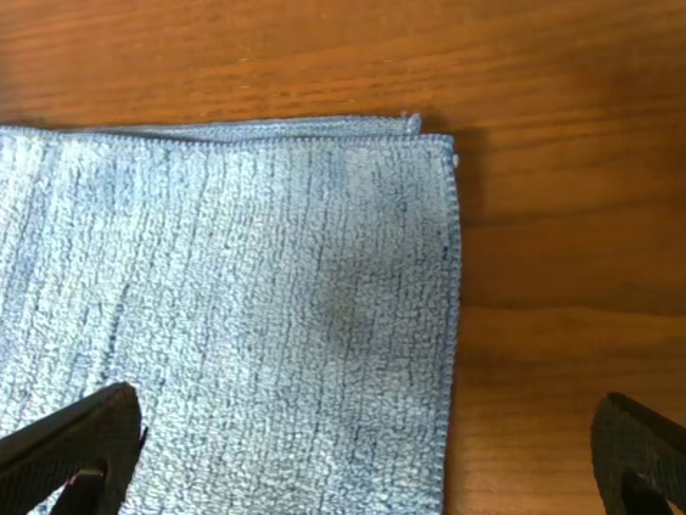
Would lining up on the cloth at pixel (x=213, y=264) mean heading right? nope
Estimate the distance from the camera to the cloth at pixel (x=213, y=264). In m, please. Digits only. 0.179
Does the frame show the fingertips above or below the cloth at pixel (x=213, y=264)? below
